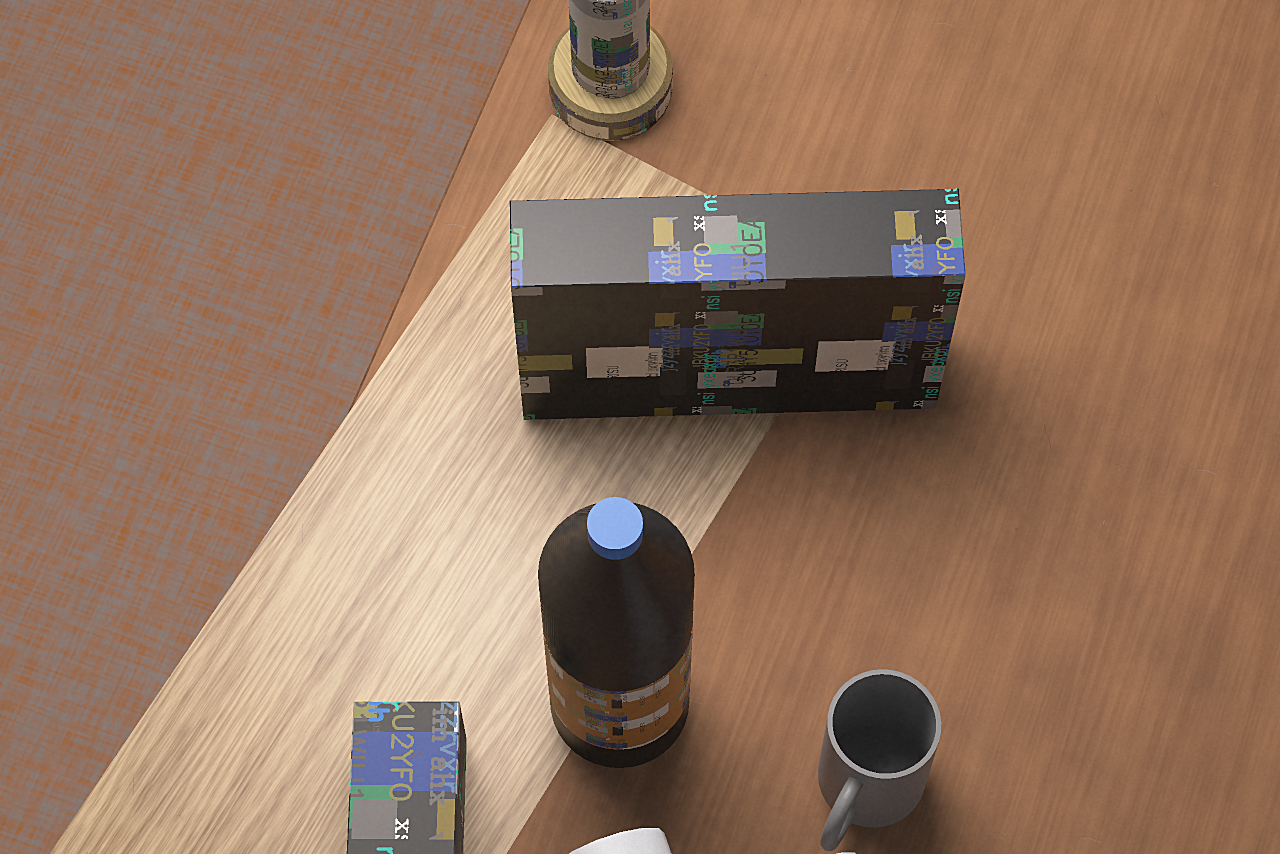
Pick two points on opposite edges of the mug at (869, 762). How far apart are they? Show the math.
Real size ≈ 6.5 cm
Edges: (821, 753), (928, 773)
Size in pixels = √((928 − 821)² + (773 − 753)²) = 109 px
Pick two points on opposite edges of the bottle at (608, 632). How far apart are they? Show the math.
Real size ≈ 8.5 cm
Edges: (543, 632), (692, 632)
Size in pixels = 692 − 543 = 149 px
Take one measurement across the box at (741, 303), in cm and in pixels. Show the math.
Real size ≈ 27.1 cm
Edges: (513, 310), (960, 298)
Size in pixels = √((960 − 513)² + (310 − 298)²) = 447 px
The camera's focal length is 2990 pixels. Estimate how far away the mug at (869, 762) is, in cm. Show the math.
Depth = focal length × real size / size in pixels = 2990 × 6.5 / 109 = 178.3 cm
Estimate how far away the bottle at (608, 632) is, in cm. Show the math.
Depth = focal length × real size / size in pixels = 2990 × 8.5 / 149 = 170.6 cm
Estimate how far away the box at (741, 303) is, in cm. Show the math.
Depth = focal length × real size / size in pixels = 2990 × 27.1 / 447 = 181.3 cm
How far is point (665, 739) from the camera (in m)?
1.851
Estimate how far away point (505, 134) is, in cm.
204.7
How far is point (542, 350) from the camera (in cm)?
186.2
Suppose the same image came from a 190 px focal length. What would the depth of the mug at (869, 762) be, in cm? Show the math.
Depth = focal length × real size / size in pixels = 190 × 6.5 / 109 = 11.3 cm
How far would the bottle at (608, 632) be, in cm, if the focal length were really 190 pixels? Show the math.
Depth = focal length × real size / size in pixels = 190 × 8.5 / 149 = 10.8 cm
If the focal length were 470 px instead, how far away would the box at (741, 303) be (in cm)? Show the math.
Depth = focal length × real size / size in pixels = 470 × 27.1 / 447 = 28.5 cm
